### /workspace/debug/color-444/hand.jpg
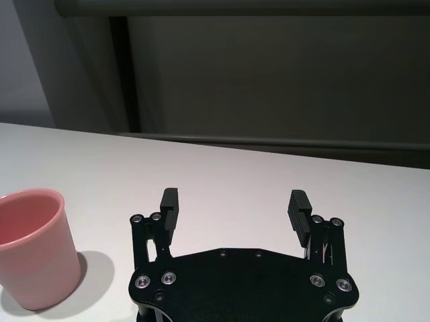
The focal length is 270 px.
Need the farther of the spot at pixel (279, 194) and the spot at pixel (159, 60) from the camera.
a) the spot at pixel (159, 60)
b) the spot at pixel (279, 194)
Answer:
a
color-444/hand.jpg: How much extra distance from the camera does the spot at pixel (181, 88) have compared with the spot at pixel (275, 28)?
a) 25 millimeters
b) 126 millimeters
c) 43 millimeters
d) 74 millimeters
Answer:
b
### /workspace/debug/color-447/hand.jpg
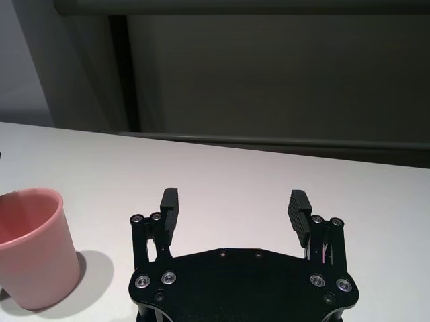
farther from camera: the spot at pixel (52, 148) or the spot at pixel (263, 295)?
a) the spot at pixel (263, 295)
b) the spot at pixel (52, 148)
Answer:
b
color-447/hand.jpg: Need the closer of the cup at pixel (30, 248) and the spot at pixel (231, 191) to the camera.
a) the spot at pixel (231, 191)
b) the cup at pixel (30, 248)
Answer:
b
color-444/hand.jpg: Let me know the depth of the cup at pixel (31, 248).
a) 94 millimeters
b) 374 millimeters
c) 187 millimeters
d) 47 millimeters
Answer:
c
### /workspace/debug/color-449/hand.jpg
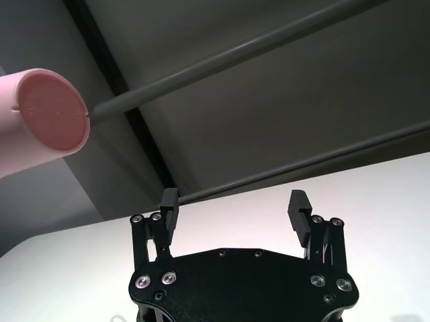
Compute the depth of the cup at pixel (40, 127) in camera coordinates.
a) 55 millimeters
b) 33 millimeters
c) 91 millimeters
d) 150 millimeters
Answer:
d
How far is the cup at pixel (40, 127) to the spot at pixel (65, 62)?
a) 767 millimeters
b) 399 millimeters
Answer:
a
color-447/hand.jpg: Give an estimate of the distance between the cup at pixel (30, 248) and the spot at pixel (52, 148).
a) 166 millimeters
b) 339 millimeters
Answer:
b
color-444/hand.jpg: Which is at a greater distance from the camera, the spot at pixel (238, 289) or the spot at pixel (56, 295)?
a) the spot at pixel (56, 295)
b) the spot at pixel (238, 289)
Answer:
a
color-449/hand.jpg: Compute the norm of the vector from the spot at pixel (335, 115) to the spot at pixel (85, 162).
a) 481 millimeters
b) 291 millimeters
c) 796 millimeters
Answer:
c
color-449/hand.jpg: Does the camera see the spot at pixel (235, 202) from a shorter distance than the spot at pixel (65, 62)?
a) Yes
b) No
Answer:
a
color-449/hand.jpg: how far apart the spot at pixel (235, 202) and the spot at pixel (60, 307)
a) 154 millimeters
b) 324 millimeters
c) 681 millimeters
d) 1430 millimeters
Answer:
b
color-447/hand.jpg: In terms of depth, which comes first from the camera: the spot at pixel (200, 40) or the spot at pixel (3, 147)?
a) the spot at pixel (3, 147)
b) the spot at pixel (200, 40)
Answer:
a
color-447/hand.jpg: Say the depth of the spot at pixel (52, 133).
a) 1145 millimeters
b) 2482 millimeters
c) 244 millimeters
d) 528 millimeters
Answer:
d
